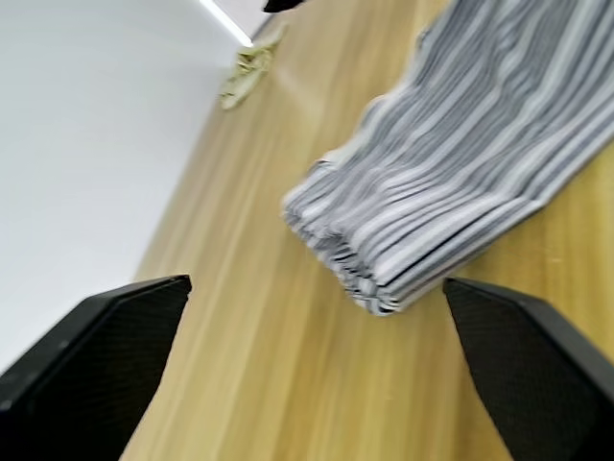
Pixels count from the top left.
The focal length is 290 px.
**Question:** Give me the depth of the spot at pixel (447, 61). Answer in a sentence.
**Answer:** Its depth is about 25.6 centimetres.

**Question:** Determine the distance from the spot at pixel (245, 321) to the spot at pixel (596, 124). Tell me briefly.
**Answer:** Somewhere around 34.2 centimetres.

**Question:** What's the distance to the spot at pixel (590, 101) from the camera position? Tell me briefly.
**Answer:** 17.3 centimetres.

